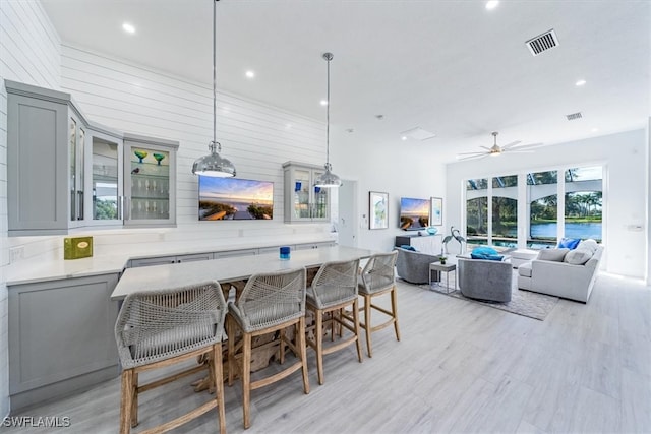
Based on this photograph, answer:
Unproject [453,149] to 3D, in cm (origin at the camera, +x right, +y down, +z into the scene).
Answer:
(370, -195, 726)

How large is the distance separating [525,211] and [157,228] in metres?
8.88

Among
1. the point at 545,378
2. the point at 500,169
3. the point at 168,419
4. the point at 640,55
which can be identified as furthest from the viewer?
the point at 500,169

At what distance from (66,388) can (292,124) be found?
14.4ft

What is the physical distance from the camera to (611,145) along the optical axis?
19.0 feet

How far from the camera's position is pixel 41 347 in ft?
6.22

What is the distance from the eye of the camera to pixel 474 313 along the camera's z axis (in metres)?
3.60

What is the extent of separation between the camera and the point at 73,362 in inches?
78.9

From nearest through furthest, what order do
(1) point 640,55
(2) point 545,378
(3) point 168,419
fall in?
(3) point 168,419 < (2) point 545,378 < (1) point 640,55

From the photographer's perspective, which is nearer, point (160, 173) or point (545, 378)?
point (545, 378)

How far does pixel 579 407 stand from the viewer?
1888mm

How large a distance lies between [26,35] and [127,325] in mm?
2700

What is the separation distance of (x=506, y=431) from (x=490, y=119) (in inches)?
200

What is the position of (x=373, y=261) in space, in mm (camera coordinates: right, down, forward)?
(498, 461, 2580)

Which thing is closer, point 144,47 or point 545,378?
point 545,378

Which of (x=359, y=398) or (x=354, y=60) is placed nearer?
(x=359, y=398)

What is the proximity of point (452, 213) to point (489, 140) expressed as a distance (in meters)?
3.13

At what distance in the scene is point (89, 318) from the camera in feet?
6.72

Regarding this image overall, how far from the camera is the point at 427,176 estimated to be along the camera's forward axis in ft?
27.1

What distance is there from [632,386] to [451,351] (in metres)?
1.36

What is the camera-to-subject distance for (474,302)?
4.03 meters

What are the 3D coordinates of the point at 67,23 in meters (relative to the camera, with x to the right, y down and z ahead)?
(-2.66, -2.00, 2.59)

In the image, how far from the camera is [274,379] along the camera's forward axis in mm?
1843
